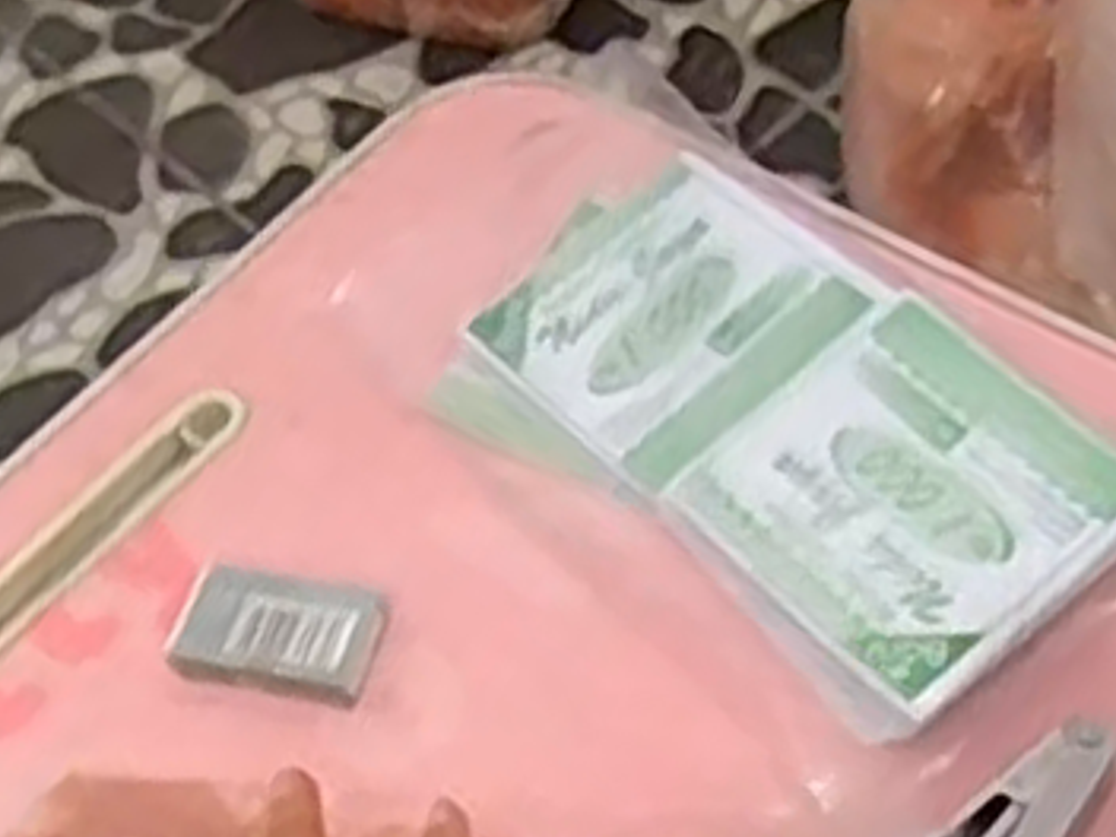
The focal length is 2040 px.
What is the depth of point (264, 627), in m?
0.544
